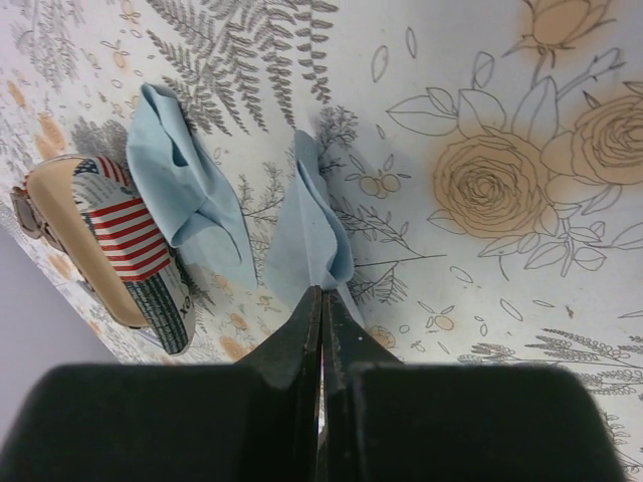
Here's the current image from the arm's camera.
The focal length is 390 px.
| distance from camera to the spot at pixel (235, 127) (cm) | 19.2 |
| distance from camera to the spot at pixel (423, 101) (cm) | 13.4 |
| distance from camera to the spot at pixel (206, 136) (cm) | 20.8 |
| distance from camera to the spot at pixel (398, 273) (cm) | 18.9 |
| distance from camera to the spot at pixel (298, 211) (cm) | 19.8 |
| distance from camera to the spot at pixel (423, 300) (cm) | 19.0 |
